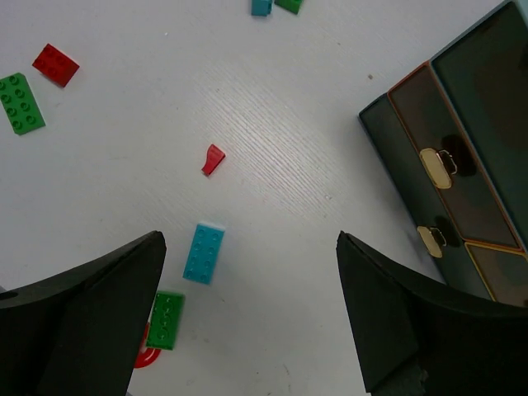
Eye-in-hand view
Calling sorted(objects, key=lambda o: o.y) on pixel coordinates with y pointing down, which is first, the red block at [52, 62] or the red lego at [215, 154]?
The red block

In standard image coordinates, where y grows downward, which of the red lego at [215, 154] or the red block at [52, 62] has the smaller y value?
The red block

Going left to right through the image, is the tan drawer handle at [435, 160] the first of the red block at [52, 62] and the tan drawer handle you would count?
No

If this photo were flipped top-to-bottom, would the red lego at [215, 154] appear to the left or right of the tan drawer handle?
Left

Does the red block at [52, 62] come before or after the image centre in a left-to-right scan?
Before

